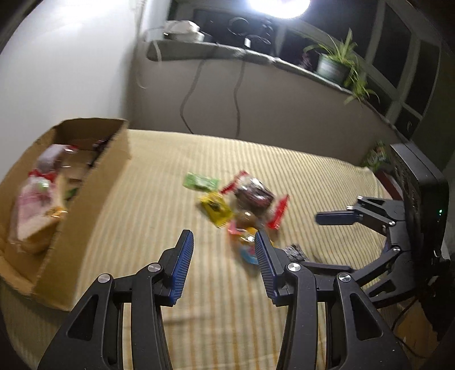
1. If something were placed exactly halfway between the potted plant near (x=337, y=64) and the yellow packet near (x=218, y=211), would it appear to the left of the potted plant near (x=337, y=64)?
A: no
B: yes
B
2. Going to the potted plant near (x=337, y=64) after the yellow packet near (x=218, y=211), would the gripper head right or left?
A: right
B: left
A
